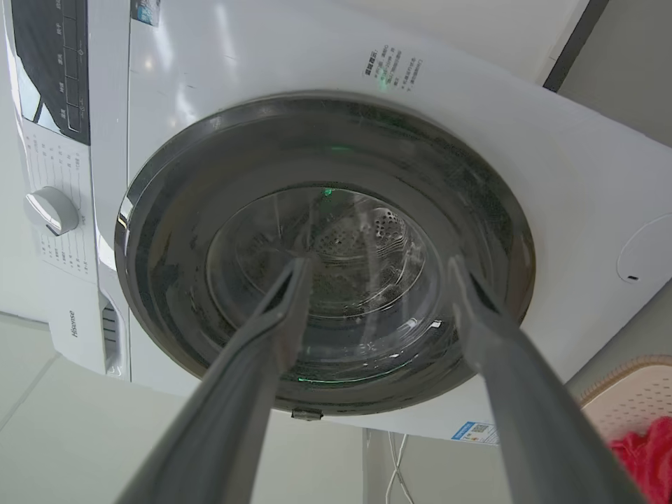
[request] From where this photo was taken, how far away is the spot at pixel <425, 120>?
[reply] approximately 33.2 centimeters
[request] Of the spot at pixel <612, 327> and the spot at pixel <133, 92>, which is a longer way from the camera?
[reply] the spot at pixel <612, 327>
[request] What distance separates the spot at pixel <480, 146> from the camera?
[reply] approximately 34.4 centimeters
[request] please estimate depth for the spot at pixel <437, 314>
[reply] approximately 46.0 centimeters
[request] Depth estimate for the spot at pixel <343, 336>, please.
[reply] approximately 55.5 centimeters
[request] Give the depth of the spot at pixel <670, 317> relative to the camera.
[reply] approximately 43.6 centimeters
